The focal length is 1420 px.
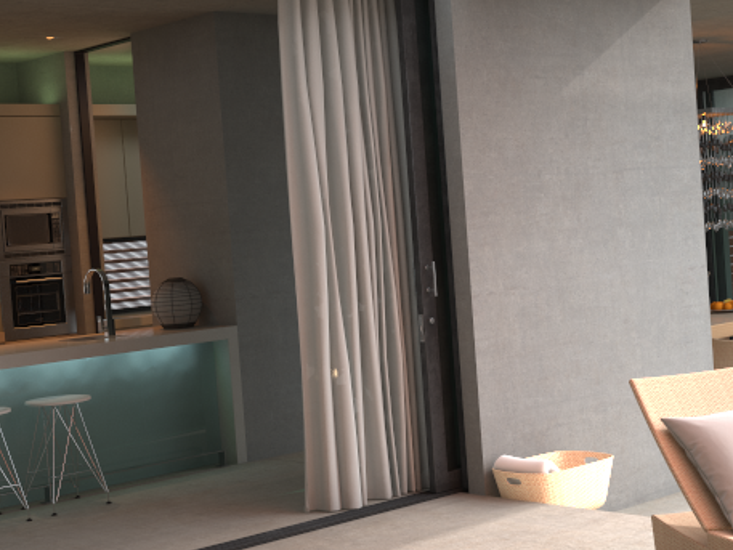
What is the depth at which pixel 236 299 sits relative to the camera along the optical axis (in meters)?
9.30

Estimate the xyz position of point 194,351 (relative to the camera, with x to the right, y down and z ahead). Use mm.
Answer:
(-1115, 501, 9279)

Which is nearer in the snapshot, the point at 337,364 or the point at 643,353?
the point at 337,364

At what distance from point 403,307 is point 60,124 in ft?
13.3

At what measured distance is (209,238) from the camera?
9456 millimetres

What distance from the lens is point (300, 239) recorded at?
296 inches

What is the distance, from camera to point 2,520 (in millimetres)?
7986

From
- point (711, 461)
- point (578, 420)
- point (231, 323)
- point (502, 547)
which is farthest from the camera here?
point (231, 323)

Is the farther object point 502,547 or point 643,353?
point 643,353

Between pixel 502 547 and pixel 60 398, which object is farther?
pixel 60 398

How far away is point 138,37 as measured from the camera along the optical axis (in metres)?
9.90

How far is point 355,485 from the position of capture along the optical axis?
24.6 ft

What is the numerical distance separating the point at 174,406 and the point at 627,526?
350cm

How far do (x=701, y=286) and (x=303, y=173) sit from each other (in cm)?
303

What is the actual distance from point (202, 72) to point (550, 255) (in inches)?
109

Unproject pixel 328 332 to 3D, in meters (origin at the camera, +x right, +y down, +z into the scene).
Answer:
(-0.20, 0.30, 7.49)

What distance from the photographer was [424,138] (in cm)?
777

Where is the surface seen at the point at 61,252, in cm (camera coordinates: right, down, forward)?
(-229, -17, 1076)

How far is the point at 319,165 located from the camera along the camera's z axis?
750 cm

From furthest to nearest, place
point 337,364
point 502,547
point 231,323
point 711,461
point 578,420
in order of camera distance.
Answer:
point 231,323 → point 578,420 → point 337,364 → point 502,547 → point 711,461

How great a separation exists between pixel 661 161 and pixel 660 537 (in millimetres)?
3773

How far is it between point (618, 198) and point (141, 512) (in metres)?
3.35

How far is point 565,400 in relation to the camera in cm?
817
